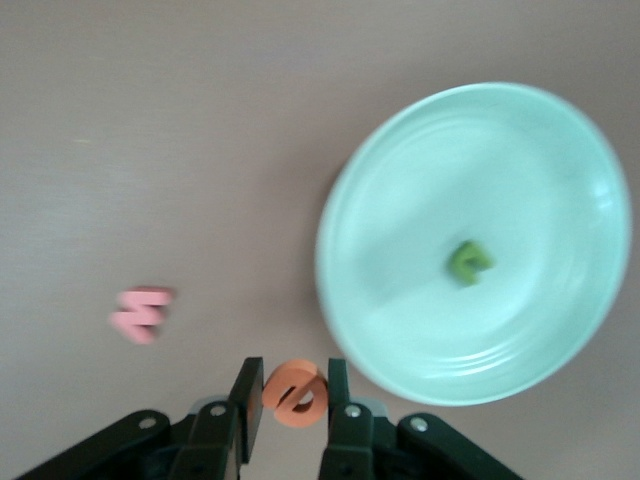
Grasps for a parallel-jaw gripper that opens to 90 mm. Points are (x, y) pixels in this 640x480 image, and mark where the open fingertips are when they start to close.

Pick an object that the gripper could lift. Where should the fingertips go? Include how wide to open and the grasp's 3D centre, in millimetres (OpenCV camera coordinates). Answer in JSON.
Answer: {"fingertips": [[438, 267], [496, 257]], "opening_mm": 41, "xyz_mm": [96, 14, 256]}

